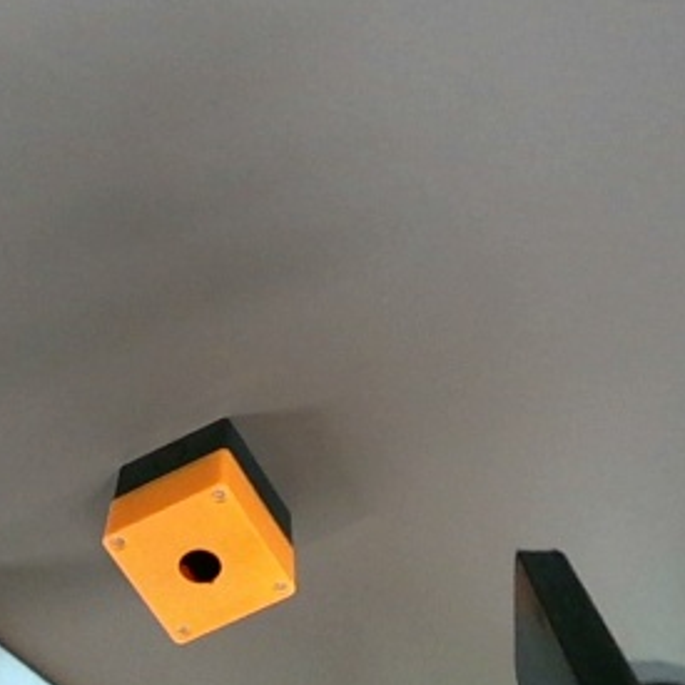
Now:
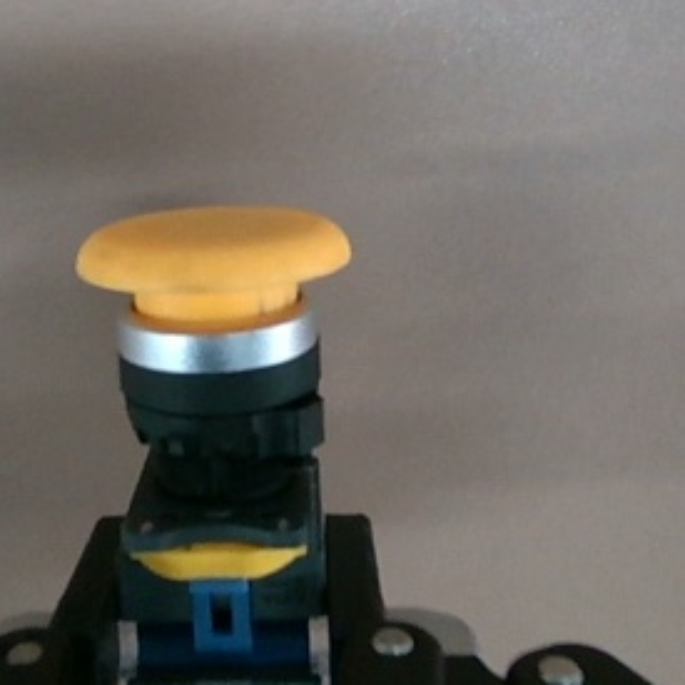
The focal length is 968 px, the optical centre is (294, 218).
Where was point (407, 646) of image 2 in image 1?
on the gripper
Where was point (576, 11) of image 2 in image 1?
out of view
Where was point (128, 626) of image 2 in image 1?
on the gripper
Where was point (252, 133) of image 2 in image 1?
out of view
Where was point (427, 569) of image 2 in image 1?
out of view
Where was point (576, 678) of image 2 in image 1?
on the gripper
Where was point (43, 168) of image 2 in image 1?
out of view
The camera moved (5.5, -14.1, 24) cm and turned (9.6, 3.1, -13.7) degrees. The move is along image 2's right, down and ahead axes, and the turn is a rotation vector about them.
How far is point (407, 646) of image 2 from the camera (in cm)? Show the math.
Match in image 1: it moves with the camera, so can't triangulate
Depth ≈ 11.6 cm
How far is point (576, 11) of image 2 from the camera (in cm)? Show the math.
Match in image 1: out of view, so can't triangulate
Depth ≈ 20.4 cm
